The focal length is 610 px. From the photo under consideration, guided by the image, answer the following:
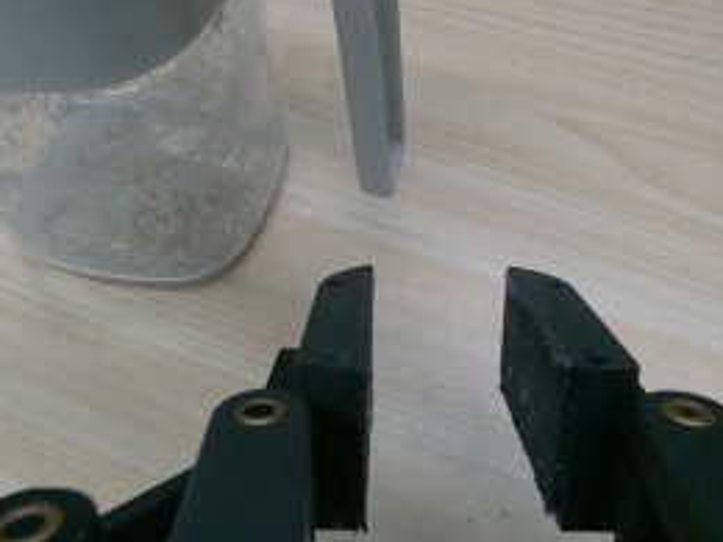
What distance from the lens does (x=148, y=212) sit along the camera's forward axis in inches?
5.69

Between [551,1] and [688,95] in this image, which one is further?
[551,1]

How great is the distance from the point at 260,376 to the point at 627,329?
0.098m

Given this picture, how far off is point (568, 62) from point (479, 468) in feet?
0.509

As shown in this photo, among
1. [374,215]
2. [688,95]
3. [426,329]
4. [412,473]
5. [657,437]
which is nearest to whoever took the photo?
[657,437]

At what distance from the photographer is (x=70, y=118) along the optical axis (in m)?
0.118

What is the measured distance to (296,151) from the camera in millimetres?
197

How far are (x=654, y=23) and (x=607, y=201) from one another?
3.89 inches

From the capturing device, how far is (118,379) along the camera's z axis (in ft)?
0.505

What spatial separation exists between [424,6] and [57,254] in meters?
0.166

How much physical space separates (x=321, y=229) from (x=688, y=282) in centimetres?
10.6

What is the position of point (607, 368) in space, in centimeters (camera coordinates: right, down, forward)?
(3.0, 1.2, 7.1)

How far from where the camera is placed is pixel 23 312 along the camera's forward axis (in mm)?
165

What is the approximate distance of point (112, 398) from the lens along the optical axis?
151mm

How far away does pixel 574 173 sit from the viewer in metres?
0.190

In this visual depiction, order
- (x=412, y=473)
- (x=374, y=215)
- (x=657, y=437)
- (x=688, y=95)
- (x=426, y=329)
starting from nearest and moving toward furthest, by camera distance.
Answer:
(x=657, y=437), (x=412, y=473), (x=426, y=329), (x=374, y=215), (x=688, y=95)

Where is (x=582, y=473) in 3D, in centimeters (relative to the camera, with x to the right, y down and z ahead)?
(2.8, 2.6, 7.5)

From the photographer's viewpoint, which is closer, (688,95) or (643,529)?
(643,529)

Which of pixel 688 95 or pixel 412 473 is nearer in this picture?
pixel 412 473

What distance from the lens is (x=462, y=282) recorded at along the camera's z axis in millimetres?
168

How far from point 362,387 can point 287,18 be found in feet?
0.655

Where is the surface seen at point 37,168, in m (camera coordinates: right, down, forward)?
(-0.068, -0.022, 0.130)

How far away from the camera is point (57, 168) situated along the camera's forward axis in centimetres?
13.0
